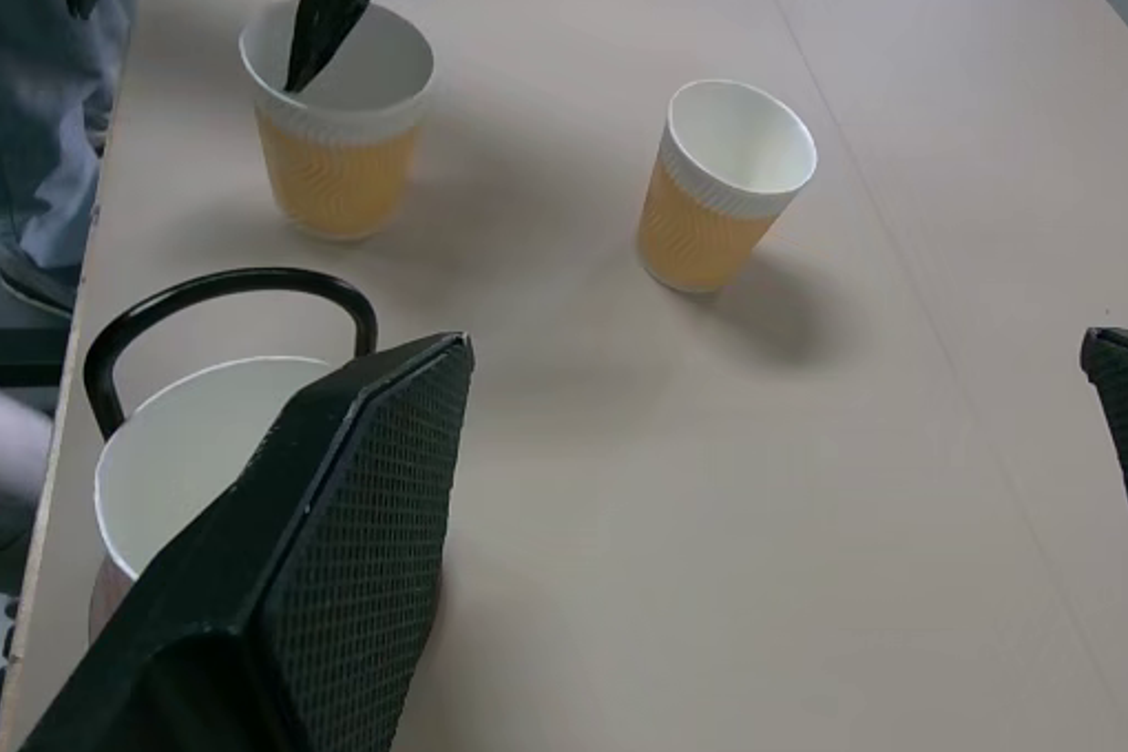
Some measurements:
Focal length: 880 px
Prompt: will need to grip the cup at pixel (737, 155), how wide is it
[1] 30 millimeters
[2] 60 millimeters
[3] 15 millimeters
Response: [2]

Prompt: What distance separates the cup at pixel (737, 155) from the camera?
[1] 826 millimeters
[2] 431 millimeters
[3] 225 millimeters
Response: [2]

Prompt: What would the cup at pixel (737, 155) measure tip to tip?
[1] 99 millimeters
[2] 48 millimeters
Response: [1]

